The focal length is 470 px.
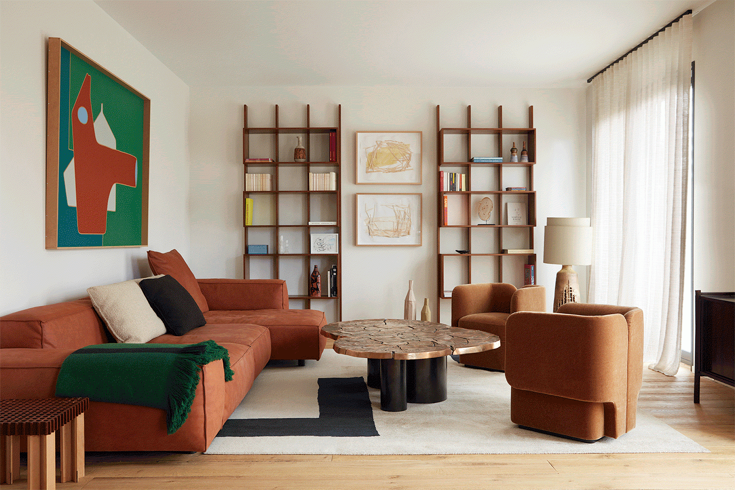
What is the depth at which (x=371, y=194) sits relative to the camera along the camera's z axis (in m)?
5.52

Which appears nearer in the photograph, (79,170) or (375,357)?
(375,357)

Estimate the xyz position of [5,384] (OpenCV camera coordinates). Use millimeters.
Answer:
(-1571, 604, 2061)

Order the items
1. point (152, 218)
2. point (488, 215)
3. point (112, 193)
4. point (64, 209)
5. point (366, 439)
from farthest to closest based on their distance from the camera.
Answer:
point (488, 215) > point (152, 218) > point (112, 193) > point (64, 209) > point (366, 439)

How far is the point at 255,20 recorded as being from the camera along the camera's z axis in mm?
3795

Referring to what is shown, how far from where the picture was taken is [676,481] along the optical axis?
81.7 inches

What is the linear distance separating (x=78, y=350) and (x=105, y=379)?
0.73 feet

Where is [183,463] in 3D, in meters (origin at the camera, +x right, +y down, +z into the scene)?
(-0.86, 1.03, 2.22)

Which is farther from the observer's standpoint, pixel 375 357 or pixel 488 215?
pixel 488 215

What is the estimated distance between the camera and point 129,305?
297 cm

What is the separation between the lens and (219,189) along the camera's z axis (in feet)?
18.2

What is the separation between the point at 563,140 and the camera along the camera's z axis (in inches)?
221

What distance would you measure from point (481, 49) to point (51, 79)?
3436mm

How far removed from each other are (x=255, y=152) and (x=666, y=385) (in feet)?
15.1

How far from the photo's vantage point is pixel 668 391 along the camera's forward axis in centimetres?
335

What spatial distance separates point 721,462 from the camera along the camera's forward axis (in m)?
2.24

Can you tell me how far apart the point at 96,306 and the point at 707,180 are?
433cm

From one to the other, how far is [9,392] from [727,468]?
10.6 ft

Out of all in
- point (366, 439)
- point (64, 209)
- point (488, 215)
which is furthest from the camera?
point (488, 215)

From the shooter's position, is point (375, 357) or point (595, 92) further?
point (595, 92)

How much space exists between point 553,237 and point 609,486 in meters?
2.89

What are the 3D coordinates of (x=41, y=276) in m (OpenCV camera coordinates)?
(-1.99, 0.19, 2.89)

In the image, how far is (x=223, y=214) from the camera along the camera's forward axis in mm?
5547
